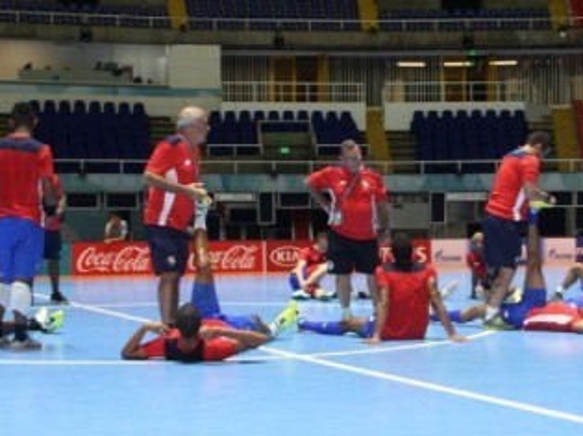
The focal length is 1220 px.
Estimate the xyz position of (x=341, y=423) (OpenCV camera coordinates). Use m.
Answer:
(0.29, 1.18, 6.98)

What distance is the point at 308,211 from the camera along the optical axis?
38947mm

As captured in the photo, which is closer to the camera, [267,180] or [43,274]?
[43,274]

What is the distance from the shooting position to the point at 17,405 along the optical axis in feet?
25.7

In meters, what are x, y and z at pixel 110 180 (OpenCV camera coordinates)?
(-5.45, -1.14, 37.01)

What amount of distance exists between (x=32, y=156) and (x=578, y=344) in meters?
5.42

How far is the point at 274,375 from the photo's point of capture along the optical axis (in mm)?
9254

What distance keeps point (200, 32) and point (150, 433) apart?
37.1 m

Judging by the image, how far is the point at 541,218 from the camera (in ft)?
130

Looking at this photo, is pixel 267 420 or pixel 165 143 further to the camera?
pixel 165 143

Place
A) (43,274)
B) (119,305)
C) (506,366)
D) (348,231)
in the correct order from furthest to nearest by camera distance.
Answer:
(43,274)
(119,305)
(348,231)
(506,366)

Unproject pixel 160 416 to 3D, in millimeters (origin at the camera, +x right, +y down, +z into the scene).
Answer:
(-783, 1187, 7310)

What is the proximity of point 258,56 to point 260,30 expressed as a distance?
6.36 feet

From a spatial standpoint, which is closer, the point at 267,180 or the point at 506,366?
the point at 506,366

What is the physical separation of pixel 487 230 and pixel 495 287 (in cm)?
64

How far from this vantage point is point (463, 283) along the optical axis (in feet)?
78.8

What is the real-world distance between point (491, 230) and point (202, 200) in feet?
12.9

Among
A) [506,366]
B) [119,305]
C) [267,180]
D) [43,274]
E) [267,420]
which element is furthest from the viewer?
[267,180]

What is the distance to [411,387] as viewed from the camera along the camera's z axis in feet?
27.8

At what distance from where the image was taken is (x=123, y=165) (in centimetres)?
3797

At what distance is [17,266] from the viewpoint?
11.3 metres

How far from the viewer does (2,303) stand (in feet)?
37.8

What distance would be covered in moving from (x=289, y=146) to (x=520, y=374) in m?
31.4
